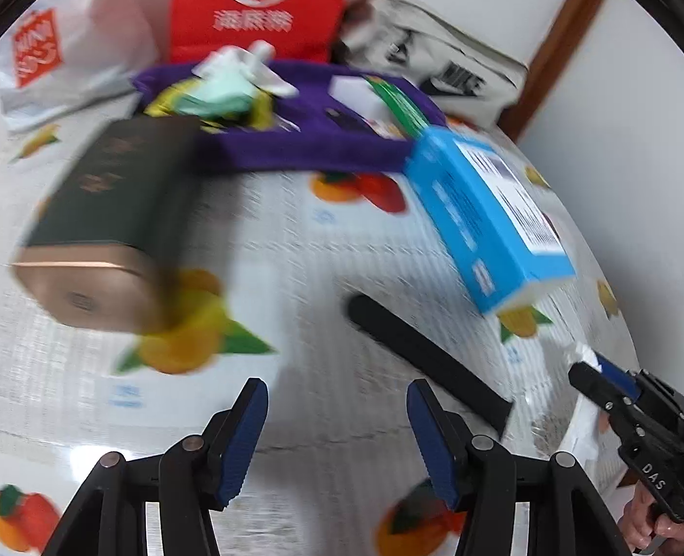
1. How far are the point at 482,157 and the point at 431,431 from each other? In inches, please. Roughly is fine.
Roughly 9 inches.
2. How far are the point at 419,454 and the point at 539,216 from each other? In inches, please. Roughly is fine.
Roughly 8 inches.
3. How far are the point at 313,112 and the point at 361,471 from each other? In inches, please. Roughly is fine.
Roughly 13 inches.
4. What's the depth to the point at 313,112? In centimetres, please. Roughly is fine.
Roughly 29 centimetres.
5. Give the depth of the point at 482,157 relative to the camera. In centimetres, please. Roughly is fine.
Roughly 22 centimetres.
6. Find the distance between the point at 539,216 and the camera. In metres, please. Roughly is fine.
Roughly 0.20 metres.
